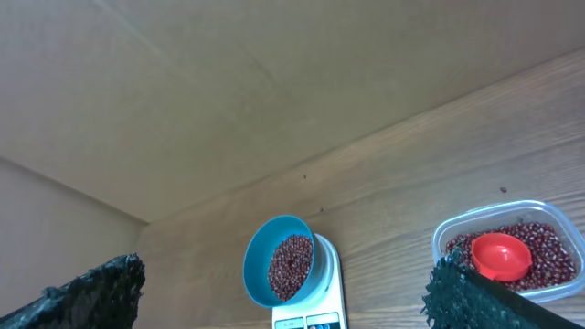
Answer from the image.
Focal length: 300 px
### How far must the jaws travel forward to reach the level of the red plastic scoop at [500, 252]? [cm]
24.6 cm.

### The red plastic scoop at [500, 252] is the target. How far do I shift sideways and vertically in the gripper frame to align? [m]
0.287 m right, then 0.208 m down.

